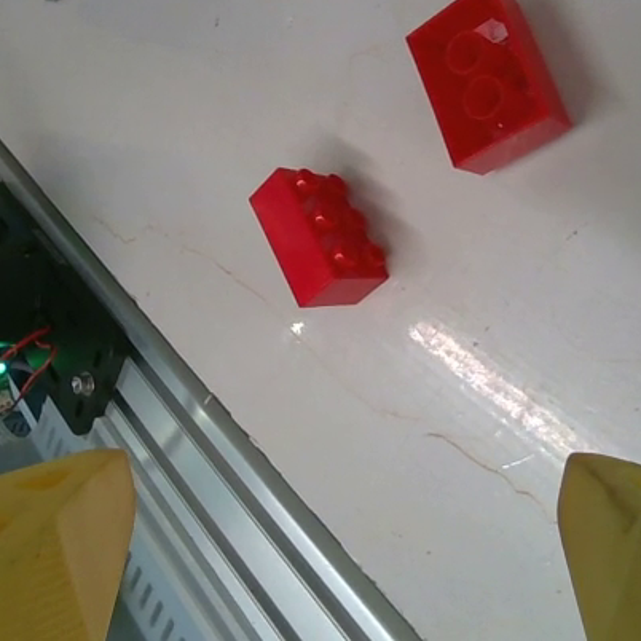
Query: If the wrist camera rolled 180 degrees about its lens axis, on which side of the smaller red brick seen at (x=319, y=236) would the bigger red brick seen at (x=488, y=74) appear, right or left?
Result: Left.
Query: Which edge should a side-to-side scan start from, left or right, if the bigger red brick seen at (x=488, y=74) is meant to come after the smaller red brick seen at (x=319, y=236)?
Result: Left.
Query: A caption banner slides in from one edge of the photo. From which edge, top or bottom, must it come to cover the smaller red brick seen at (x=319, y=236) before the bigger red brick seen at (x=488, y=74)?
Result: Bottom.
